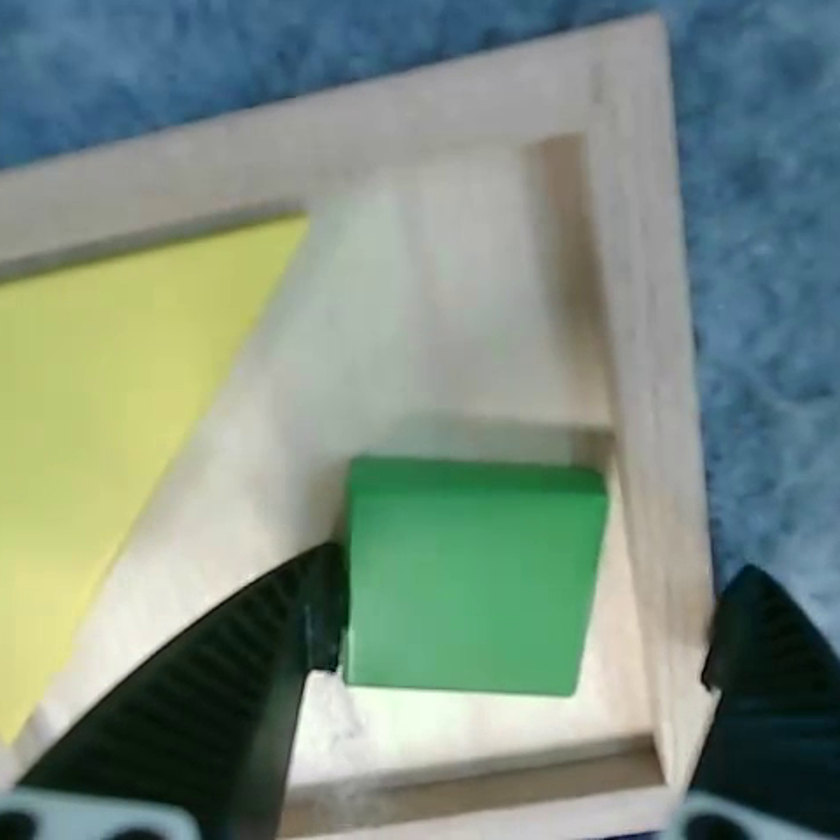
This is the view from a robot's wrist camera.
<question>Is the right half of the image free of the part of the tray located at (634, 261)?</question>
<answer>no</answer>
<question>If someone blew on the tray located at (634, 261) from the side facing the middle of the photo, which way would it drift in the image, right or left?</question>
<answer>right</answer>
